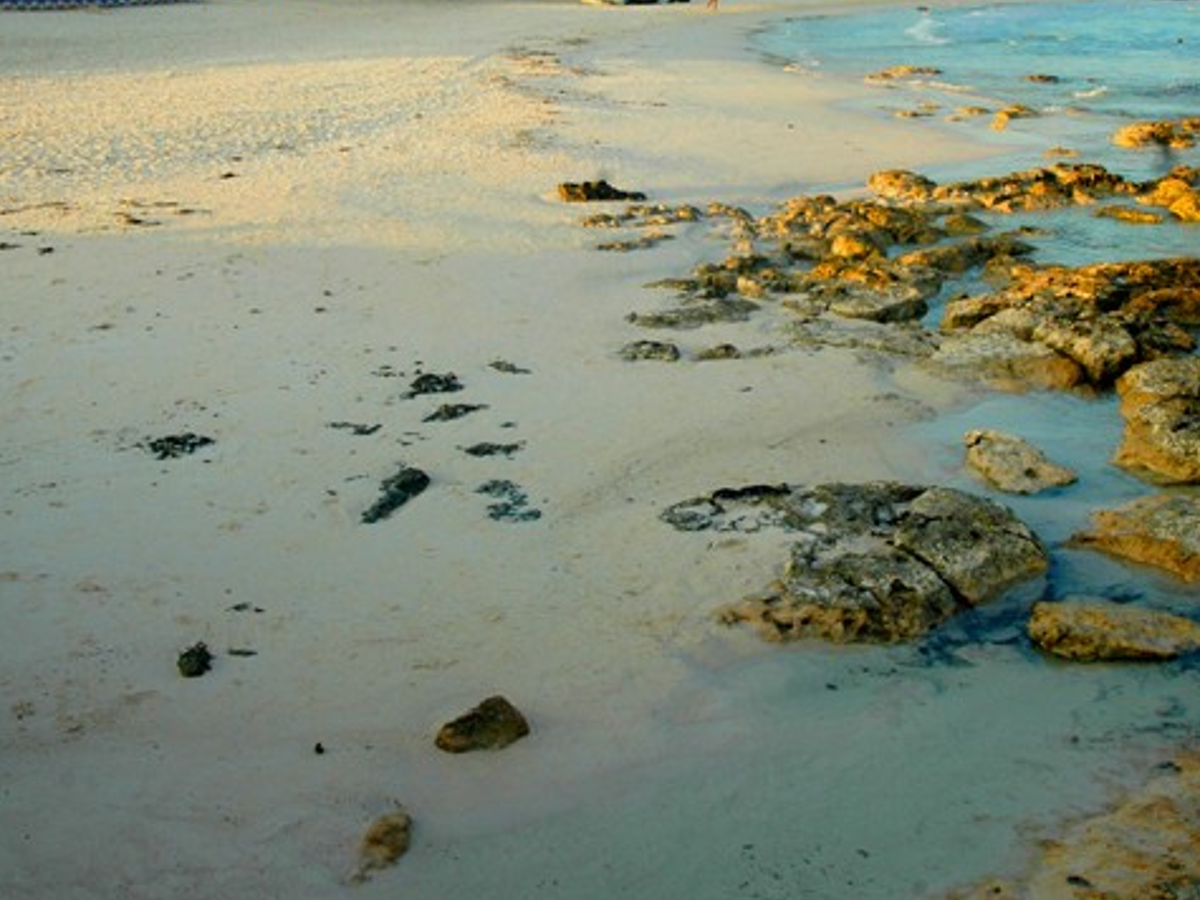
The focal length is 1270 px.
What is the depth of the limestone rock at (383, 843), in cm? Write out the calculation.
Edges: (398, 806), (363, 881)
Physical size ≈ 33.4 cm
Size in pixels = sqrt((398 - 363)^2 + (881 - 806)^2) = 83 px
Depth = focal length * physical size / size in pixels = 1270 * 33.4 / 83 = 511.1 cm
